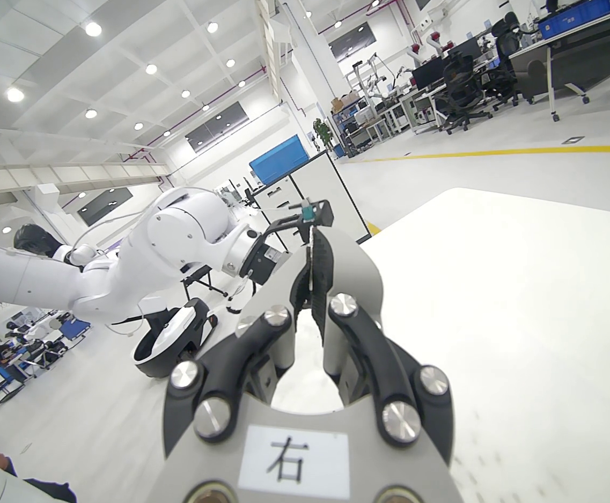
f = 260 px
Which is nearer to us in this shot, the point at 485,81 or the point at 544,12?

the point at 544,12

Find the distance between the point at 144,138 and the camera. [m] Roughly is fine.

around 6.3 meters

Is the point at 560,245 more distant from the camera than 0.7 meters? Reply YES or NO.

NO

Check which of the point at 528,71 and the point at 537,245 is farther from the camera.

the point at 528,71

